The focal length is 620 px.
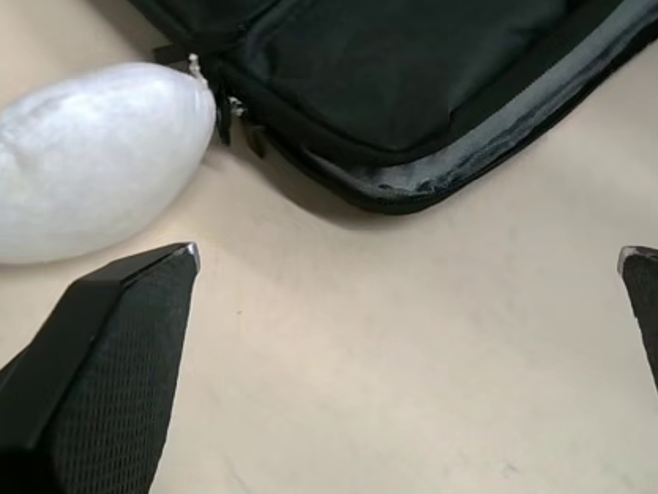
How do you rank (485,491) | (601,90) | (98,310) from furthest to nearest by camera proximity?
(601,90) → (485,491) → (98,310)

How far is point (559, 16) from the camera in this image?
0.854ft

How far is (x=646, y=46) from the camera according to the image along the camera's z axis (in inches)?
12.31

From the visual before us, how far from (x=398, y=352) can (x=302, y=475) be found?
0.054 m

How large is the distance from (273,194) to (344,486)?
4.51 inches

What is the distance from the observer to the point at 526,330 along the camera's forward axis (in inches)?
9.36

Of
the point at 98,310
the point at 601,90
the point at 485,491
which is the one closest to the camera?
the point at 98,310

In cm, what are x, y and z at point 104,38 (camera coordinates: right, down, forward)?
(-10.6, -9.9, 29.1)

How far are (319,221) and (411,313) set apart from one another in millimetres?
52

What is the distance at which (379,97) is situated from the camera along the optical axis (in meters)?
0.234

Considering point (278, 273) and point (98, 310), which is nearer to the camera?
point (98, 310)

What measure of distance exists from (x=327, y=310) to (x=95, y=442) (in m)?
0.171

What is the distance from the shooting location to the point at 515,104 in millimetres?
244

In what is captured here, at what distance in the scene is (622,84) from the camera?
0.987 ft

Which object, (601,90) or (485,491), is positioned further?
(601,90)

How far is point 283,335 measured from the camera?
23.0 cm

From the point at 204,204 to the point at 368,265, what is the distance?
7.0 cm

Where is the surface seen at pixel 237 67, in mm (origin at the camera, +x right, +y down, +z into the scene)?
(-35, -69, 236)

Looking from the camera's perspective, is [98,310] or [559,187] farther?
[559,187]

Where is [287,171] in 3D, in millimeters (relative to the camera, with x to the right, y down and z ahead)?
(-17, -32, 263)

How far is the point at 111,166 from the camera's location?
0.722ft

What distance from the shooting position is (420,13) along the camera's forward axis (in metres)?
0.255
